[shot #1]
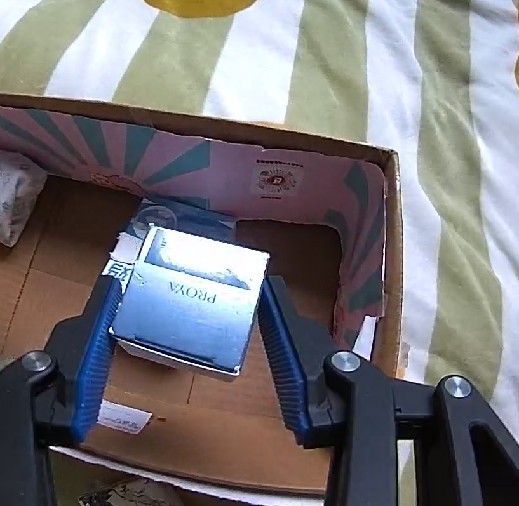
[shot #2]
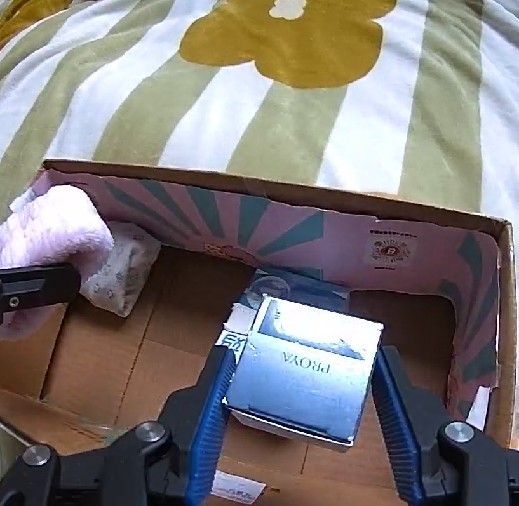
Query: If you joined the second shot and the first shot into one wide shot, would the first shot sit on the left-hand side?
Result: No.
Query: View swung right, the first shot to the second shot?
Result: No.
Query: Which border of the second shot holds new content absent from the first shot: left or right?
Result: Left.
